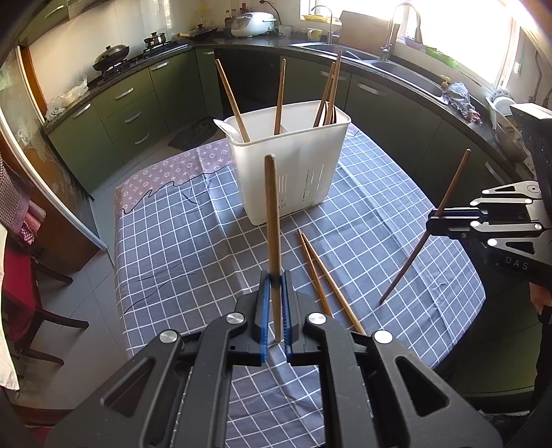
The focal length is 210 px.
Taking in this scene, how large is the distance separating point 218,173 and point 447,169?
33.21 inches

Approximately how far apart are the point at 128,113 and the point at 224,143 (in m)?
1.359

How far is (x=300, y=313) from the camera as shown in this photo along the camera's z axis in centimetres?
8.7

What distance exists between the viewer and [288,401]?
195mm

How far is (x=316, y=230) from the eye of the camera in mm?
324

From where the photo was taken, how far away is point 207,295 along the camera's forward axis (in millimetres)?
272

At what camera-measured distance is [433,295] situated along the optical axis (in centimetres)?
25.6

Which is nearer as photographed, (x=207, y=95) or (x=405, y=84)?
(x=405, y=84)

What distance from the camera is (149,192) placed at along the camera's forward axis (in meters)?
0.374

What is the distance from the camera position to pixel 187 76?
1.295 m

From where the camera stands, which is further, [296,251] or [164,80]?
[164,80]

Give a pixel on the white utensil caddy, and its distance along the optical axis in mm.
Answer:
(293, 172), 255 mm

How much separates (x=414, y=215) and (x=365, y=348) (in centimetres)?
36.1

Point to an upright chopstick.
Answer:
[272,221]

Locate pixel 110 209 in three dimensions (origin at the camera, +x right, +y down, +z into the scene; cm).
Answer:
(-123.5, -12.2, 125.4)

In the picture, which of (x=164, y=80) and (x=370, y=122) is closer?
(x=370, y=122)

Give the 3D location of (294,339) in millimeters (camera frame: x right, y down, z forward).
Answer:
(8, 44, 74)

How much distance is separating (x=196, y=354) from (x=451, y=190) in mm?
207

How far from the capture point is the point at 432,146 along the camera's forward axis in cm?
61.7
